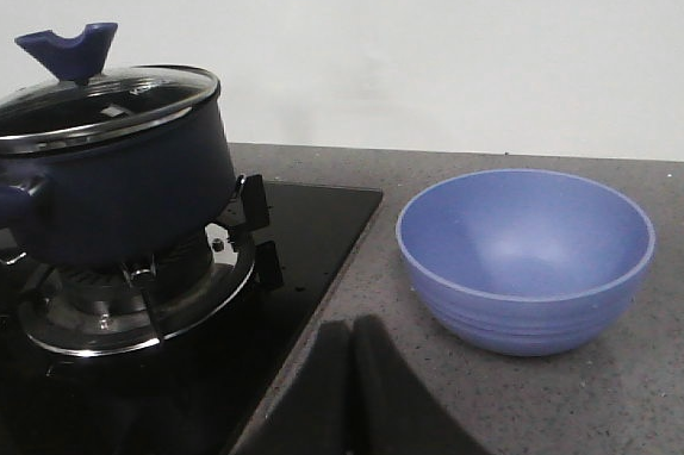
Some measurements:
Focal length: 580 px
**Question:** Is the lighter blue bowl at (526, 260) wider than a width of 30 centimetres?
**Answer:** No

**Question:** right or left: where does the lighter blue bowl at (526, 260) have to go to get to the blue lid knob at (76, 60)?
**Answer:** Left

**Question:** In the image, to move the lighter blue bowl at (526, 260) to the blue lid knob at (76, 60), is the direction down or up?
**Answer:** Up

